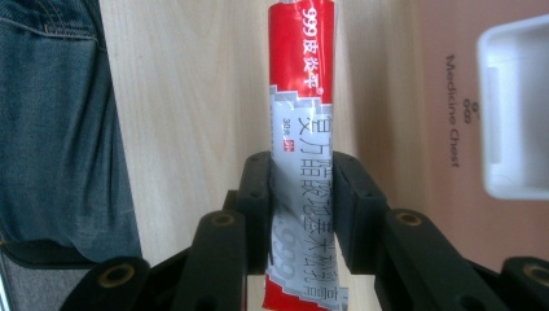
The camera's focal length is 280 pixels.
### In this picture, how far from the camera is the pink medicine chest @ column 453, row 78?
roughly 5.0 inches

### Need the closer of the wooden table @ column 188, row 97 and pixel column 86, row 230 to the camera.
the wooden table @ column 188, row 97

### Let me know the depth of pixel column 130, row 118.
roughly 7.0 inches

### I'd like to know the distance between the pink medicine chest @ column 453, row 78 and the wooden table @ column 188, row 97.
roughly 5.7 inches

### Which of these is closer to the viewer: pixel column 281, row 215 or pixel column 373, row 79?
pixel column 281, row 215

